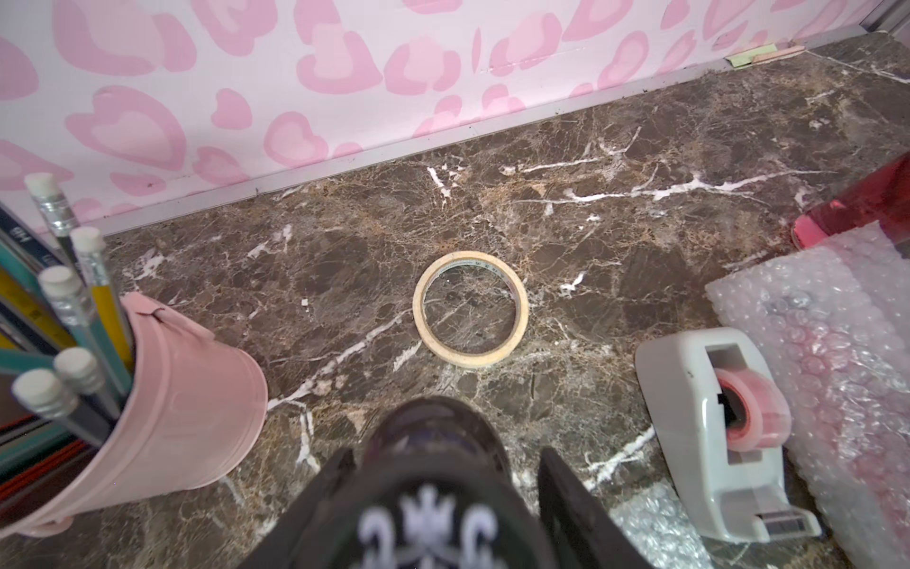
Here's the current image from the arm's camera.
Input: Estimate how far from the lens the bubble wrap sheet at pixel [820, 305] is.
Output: Its depth is about 0.200 m.
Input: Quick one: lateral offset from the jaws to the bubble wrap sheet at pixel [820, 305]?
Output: It's 0.237 m to the right.
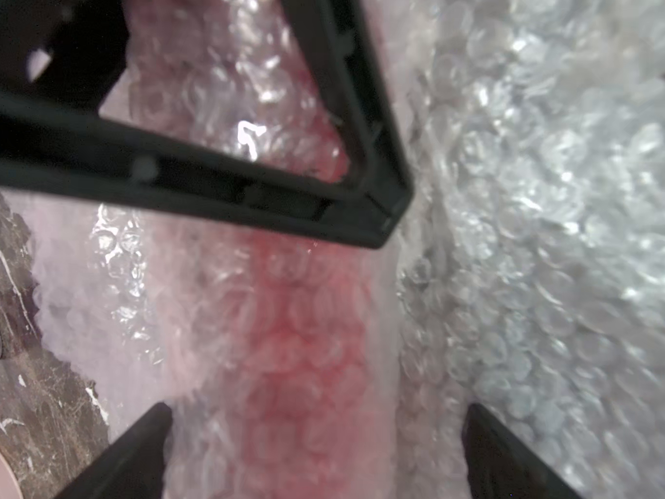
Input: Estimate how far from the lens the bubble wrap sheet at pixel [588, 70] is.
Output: Its depth is about 0.083 m.
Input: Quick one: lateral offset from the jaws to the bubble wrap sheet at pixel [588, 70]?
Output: It's 0.069 m to the right.
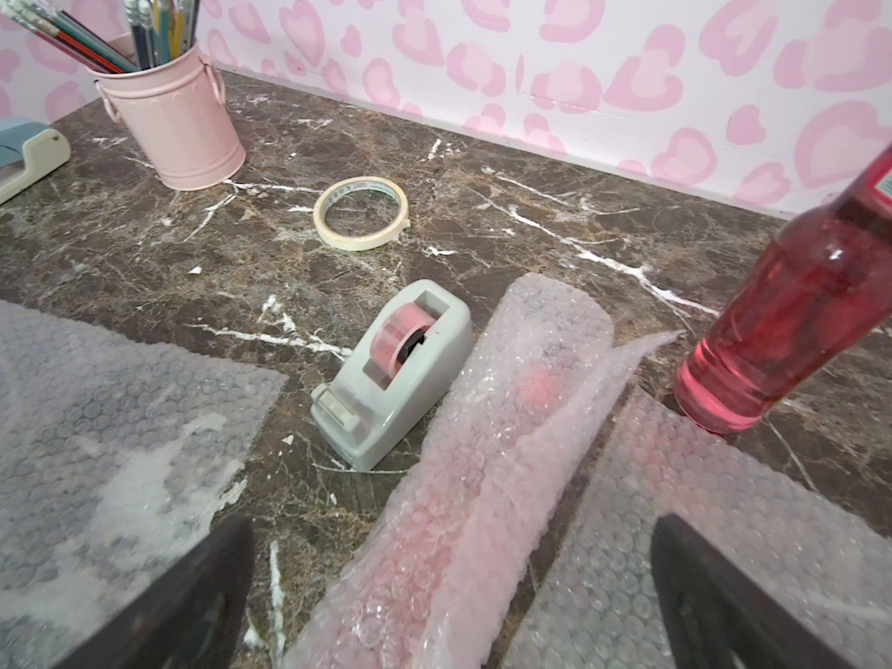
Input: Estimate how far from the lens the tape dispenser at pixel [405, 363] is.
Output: Its depth is about 0.261 m.
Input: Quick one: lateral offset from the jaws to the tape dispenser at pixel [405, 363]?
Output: It's 0.029 m to the left.
